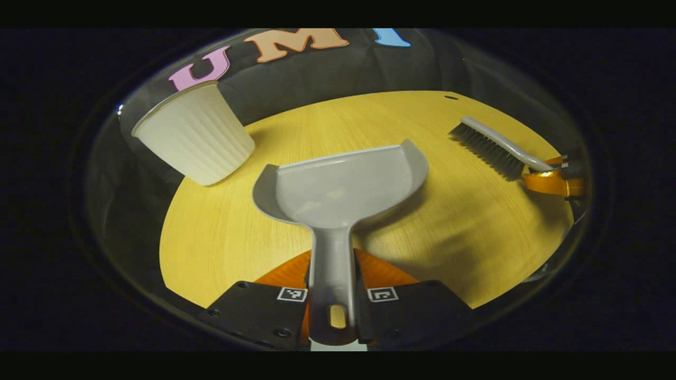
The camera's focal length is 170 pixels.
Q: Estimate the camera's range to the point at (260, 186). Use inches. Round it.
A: 8 in from the camera.
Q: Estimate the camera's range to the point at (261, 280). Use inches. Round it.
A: 3 in from the camera.
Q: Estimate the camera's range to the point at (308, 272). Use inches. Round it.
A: 4 in from the camera.
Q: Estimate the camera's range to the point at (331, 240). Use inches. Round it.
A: 5 in from the camera.
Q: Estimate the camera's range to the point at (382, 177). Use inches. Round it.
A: 8 in from the camera.
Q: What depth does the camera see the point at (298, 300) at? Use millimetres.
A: 64 mm, roughly.
